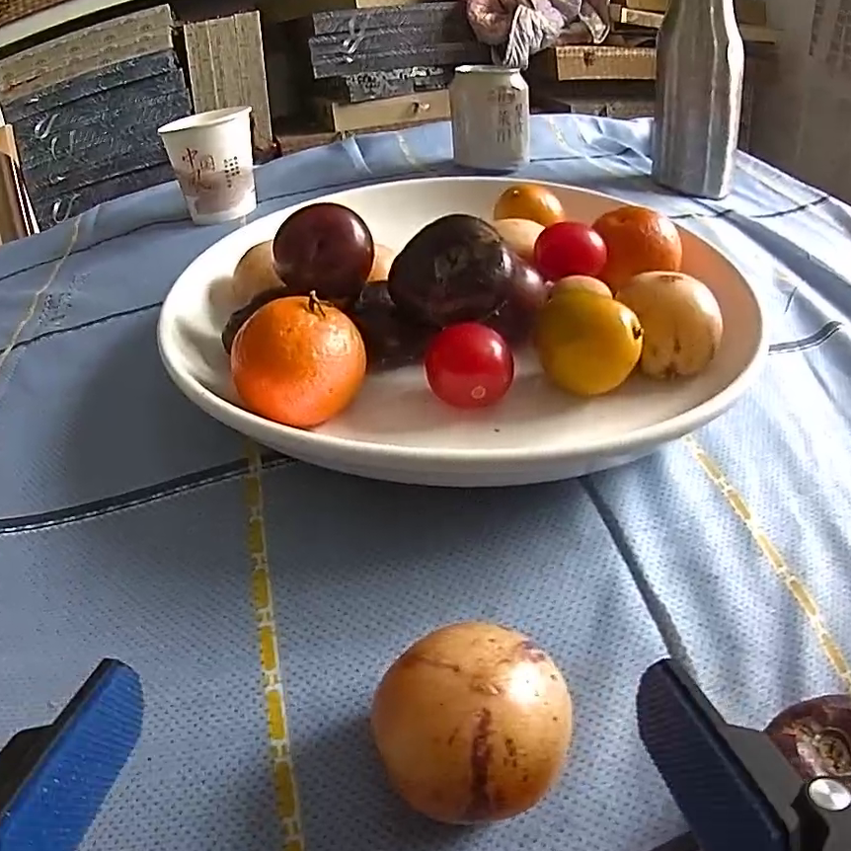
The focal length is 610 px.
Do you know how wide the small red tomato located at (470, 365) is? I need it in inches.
1.2 in
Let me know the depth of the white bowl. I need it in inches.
6.1 in
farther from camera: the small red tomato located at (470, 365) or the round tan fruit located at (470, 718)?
The small red tomato
